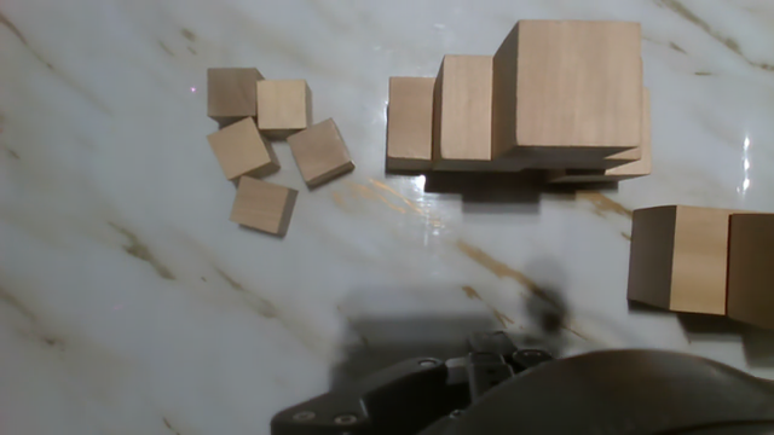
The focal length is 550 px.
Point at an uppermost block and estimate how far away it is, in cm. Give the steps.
Pixel: (232, 106)
Endpoints: (235, 68), (235, 121)
Span in pixels = 121 - 68 = 53 px
True span ≈ 3.2 cm
Distance = focal length × true span / span in pixels = 550 × 3.2 / 53 = 33.2 cm
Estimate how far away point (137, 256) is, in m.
0.356
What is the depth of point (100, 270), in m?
0.355
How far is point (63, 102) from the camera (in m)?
0.357
